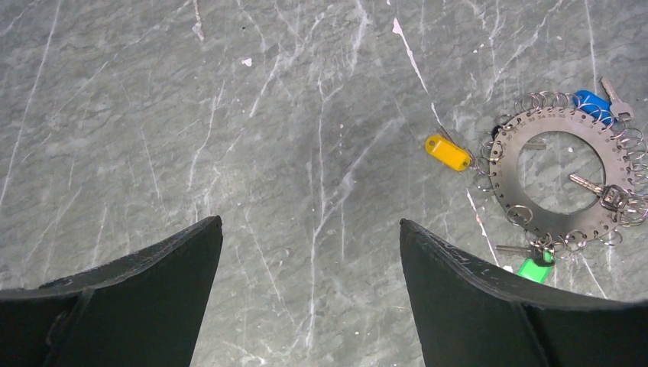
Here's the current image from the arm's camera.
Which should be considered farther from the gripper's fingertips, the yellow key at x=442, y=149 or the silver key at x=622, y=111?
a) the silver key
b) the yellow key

a) the silver key

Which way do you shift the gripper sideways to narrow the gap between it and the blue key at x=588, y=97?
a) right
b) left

a) right

